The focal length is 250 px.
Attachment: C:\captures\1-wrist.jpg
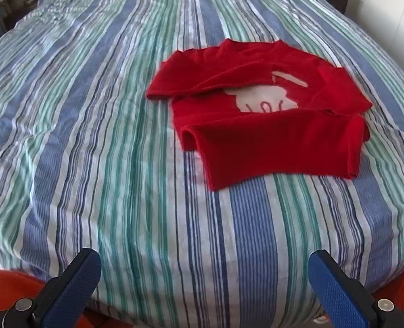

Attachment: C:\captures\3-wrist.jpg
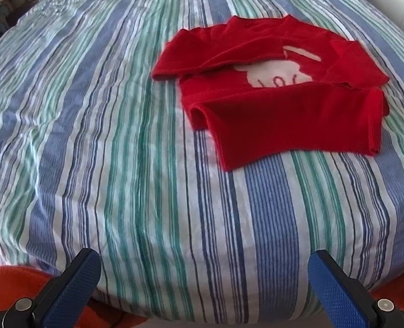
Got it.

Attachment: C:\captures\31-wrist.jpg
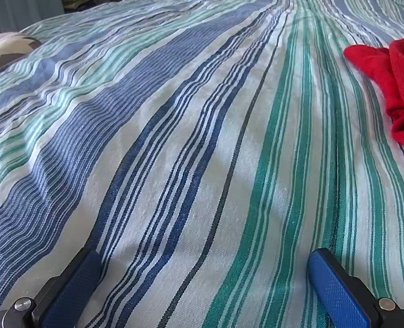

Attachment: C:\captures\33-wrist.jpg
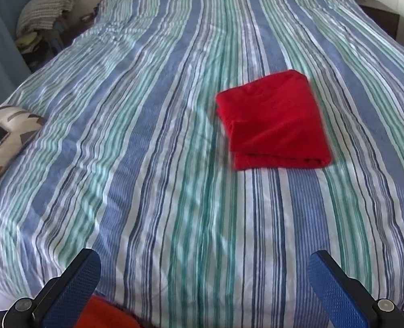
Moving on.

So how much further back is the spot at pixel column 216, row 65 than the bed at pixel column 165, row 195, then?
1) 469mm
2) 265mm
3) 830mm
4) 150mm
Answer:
2
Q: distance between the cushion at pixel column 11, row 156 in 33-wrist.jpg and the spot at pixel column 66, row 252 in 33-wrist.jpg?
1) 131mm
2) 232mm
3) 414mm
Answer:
3
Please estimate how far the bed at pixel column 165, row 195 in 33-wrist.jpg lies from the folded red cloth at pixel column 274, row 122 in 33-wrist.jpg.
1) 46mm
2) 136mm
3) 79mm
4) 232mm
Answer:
4
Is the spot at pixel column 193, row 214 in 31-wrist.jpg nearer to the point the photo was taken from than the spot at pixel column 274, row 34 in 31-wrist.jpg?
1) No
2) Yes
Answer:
2
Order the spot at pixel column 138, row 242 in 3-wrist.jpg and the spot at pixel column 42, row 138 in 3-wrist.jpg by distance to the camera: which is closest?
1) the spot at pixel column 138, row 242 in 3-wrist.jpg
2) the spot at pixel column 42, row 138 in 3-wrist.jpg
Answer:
1
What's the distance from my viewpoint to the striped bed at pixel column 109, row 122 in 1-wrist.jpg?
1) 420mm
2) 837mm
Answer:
1
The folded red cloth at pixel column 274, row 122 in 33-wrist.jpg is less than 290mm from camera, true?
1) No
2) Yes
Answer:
1
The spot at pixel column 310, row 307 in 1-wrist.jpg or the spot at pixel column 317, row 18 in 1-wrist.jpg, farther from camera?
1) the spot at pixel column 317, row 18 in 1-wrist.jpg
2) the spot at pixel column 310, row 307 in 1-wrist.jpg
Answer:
1
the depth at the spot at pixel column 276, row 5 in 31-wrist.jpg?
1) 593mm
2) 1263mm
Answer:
1
